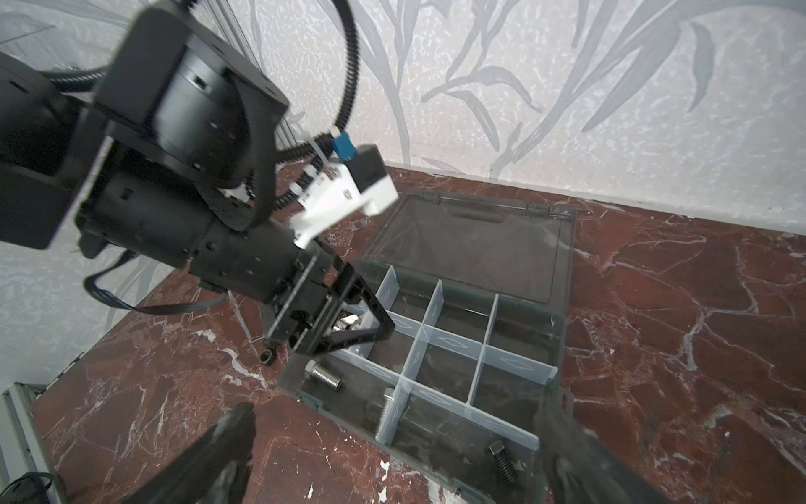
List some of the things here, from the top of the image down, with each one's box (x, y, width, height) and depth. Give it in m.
- clear plastic organizer box: [278, 258, 289, 246], 0.340 m
- black screw: [489, 440, 29, 43], 0.274 m

